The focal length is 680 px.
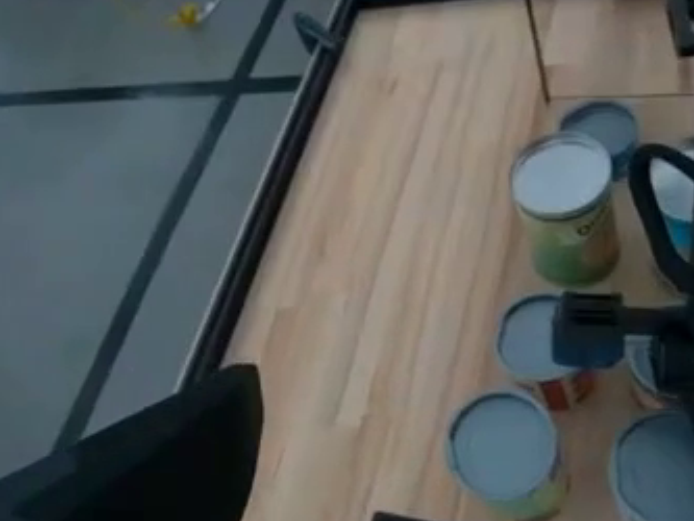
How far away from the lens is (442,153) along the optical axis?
677 millimetres

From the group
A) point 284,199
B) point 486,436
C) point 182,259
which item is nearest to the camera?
point 486,436

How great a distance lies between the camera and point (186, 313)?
1.951 m

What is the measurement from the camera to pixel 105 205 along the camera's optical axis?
7.763ft

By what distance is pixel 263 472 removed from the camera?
22.23 inches

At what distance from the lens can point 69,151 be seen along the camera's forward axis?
2.622m

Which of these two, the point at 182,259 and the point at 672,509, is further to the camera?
the point at 182,259

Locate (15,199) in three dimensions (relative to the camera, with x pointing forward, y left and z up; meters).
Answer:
(2.580, 1.151, 0.212)

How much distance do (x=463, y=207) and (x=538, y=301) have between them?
20.8 centimetres

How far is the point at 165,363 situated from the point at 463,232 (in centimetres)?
142.6

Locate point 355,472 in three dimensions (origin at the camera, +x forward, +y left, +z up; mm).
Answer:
(531, -8, -167)

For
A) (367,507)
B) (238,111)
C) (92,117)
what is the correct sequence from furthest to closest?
(92,117) → (238,111) → (367,507)

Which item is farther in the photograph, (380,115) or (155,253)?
(155,253)

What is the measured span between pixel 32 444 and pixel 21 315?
1.543 ft

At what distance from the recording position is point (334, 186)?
2.339ft

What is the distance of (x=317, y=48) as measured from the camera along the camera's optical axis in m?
0.824

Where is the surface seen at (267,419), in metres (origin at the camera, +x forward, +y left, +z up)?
(0.590, 0.066, -0.137)

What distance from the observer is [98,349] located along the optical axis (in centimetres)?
201.1

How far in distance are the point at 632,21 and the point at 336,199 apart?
358 mm

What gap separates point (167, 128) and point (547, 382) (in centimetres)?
225.6

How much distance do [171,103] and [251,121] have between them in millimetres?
400

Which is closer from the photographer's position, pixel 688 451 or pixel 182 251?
pixel 688 451

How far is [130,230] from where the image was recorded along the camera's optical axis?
225.1 cm
